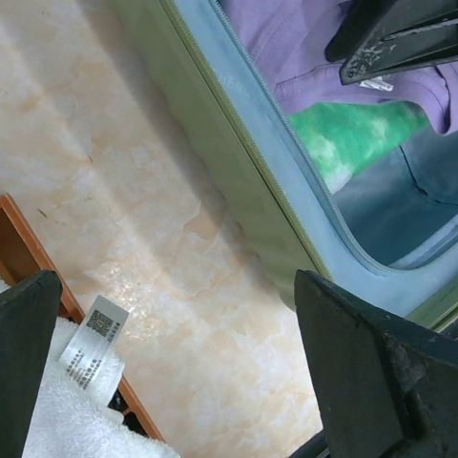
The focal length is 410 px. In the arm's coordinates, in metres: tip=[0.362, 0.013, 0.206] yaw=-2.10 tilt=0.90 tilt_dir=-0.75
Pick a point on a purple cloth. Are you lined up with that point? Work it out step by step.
Purple cloth: pixel (285, 29)
Going straight down, the gripper lands at: (111, 251)
Error right in the image ≈ 0.112 m
Error up in the image ≈ 0.161 m
Image right, in the arm's axes = (cos(yaw), sin(yaw)) = (cos(-2.10), sin(-2.10)) = (-0.505, -0.863)
Image up, in the arm's axes = (-sin(yaw), cos(yaw)) = (0.863, -0.505)
Move = error right × image right + error up × image up = 0.112 × (-0.505, -0.863) + 0.161 × (0.863, -0.505) = (0.082, -0.178) m
Target = tip + move = (0.362, 0.013) + (0.082, -0.178) = (0.444, -0.165) m
Distance to move = √(0.082² + (-0.178)²) = 0.196 m
Lined up (within 0.02 m)? 0.196 ≥ 0.02, so no
